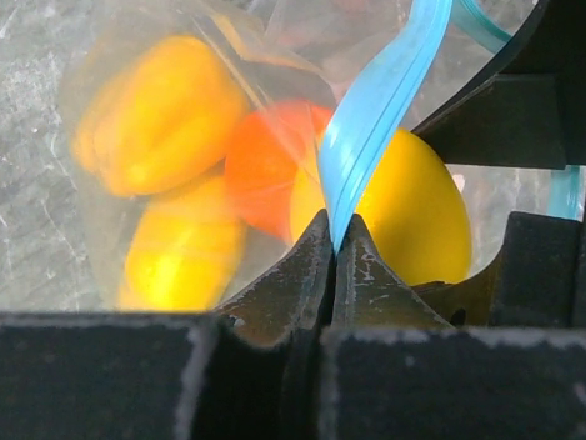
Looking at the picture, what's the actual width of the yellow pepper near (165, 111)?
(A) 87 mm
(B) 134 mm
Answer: (A)
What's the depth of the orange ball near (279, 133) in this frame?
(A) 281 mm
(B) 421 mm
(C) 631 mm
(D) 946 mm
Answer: (A)
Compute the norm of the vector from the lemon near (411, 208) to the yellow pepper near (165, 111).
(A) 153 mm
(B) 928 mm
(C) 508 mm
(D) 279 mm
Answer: (A)
